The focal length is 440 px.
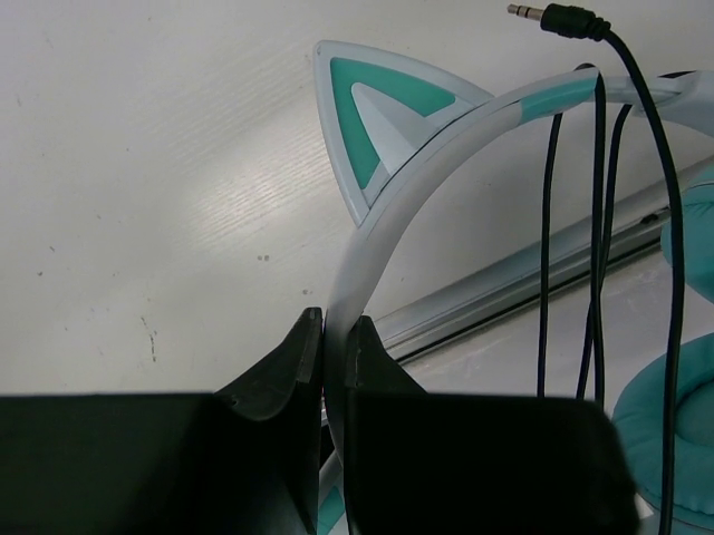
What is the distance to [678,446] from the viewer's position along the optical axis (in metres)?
0.152

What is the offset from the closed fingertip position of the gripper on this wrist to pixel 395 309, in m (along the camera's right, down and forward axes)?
(0.035, 0.012, 0.183)

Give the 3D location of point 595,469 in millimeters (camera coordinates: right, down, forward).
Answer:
(17, 14, 30)

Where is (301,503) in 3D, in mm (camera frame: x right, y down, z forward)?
(-9, 38, 71)

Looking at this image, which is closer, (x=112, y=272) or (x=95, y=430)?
(x=95, y=430)

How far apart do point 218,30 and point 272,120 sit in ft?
0.223

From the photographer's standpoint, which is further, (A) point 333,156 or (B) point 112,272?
(B) point 112,272

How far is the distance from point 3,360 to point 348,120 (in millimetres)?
416

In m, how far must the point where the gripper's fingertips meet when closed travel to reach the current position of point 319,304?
0.189

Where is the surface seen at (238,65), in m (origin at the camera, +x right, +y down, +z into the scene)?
(-0.081, -0.141, 0.296)

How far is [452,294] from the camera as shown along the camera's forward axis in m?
0.325

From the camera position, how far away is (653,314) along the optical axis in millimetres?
306

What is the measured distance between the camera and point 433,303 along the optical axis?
12.93 inches

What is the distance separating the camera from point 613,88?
0.126m

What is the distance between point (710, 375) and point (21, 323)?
464 millimetres

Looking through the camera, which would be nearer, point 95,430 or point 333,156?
point 95,430

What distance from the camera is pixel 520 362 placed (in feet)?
1.069

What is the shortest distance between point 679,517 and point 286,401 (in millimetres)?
153

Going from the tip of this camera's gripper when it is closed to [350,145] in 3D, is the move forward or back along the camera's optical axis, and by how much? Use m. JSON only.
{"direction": "back", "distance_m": 0.025}

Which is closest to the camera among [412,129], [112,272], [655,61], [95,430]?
[95,430]

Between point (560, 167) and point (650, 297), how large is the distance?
0.111 m

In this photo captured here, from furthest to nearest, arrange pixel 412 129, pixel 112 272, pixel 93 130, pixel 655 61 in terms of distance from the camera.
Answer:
pixel 112 272
pixel 93 130
pixel 655 61
pixel 412 129

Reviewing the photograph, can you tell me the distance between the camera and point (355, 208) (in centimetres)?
12.4

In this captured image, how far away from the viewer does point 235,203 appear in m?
0.322

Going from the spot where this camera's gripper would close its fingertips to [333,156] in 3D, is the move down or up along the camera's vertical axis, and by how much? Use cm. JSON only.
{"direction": "up", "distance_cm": 5.0}

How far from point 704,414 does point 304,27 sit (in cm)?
29.5

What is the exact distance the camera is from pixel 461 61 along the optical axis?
0.282 metres
